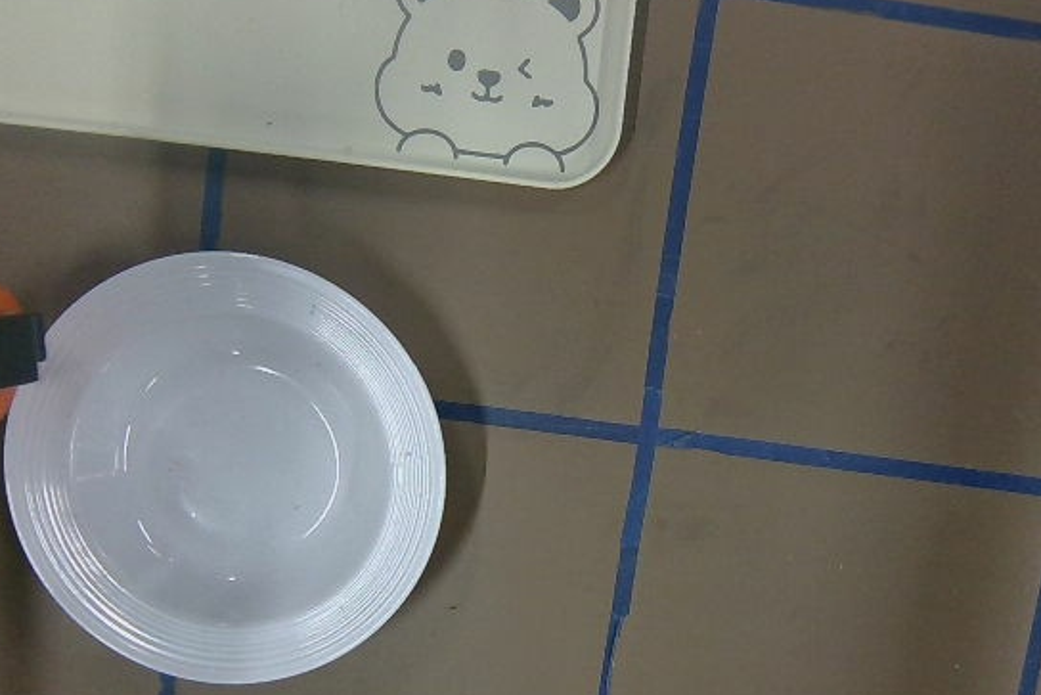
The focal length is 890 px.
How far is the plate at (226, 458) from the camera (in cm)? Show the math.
True size ≈ 22.1 cm
Opposite edges: (132, 657), (320, 280)
Size in pixels = √((320 − 132)² + (657 − 280)²) = 421 px
Distance from the camera = focal length × true size / size in pixels = 890 × 22.1 / 421 = 46.7 cm
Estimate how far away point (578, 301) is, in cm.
47.8
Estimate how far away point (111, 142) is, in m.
0.46
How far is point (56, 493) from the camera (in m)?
0.46
